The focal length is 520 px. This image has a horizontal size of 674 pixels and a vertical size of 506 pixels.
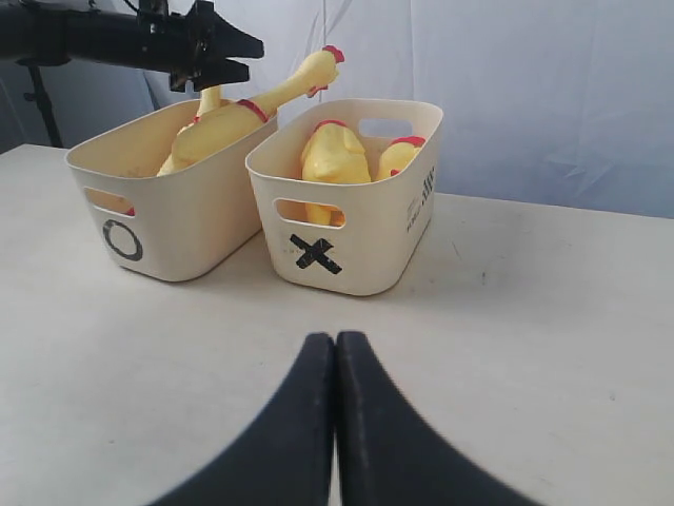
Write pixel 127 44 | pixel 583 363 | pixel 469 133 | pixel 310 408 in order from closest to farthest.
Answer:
pixel 310 408 → pixel 583 363 → pixel 127 44 → pixel 469 133

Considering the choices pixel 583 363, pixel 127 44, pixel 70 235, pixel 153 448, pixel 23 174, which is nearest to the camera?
pixel 153 448

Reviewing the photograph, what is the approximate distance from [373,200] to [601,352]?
248mm

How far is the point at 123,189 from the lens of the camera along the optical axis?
0.537 m

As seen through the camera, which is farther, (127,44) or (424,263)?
(424,263)

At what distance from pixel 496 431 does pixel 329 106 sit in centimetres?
44.5

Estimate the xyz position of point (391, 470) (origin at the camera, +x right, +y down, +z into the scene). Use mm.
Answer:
(7, 30, 66)

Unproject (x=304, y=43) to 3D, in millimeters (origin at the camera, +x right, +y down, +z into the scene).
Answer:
(-50, -306, 856)

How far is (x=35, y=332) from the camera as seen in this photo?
0.564m

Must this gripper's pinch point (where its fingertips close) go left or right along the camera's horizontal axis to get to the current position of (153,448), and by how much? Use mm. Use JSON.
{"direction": "left", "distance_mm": 148}

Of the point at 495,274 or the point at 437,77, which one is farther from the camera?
the point at 437,77

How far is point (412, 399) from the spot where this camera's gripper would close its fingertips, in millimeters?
352

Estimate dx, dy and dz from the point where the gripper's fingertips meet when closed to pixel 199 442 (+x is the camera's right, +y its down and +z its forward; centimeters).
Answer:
(-11.1, 14.1, 30.8)

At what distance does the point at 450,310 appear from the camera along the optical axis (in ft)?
1.769

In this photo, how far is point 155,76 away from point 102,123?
0.729ft

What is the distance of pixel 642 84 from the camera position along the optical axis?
2.234 ft

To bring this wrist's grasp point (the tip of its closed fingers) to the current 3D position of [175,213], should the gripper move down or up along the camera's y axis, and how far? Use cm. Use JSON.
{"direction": "up", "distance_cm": 5.0}

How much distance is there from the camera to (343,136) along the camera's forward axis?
64.5 cm

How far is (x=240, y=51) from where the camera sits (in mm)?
580

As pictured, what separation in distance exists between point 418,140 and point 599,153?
0.284 metres

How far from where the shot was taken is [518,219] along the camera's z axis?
676 mm

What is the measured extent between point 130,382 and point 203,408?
0.085 m

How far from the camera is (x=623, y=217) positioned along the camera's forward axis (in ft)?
2.168

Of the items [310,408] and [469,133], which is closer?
[310,408]

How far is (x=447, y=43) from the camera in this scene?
29.73 inches

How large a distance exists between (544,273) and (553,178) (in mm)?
273

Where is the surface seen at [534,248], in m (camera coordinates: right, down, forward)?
(0.237, 0.021, 0.621)
